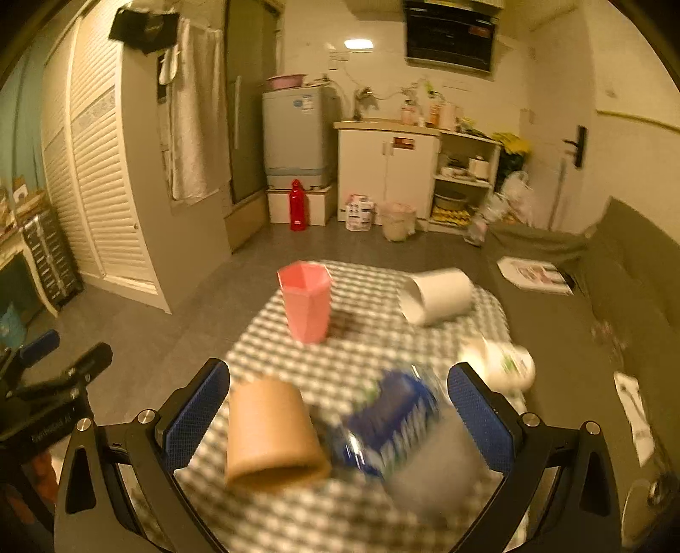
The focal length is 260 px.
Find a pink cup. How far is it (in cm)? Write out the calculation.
Pixel: (305, 283)
Opposite edges: (301, 261), (318, 342)
Size in the image = √((318 - 301)² + (342 - 261)²) = 83 px
Physical size ≈ 10.9 cm
Distance = focal length × physical size / size in the image = 260 × 10.9 / 83 = 34.1 cm
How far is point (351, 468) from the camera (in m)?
0.208
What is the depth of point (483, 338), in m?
0.258
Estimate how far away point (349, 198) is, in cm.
185.0
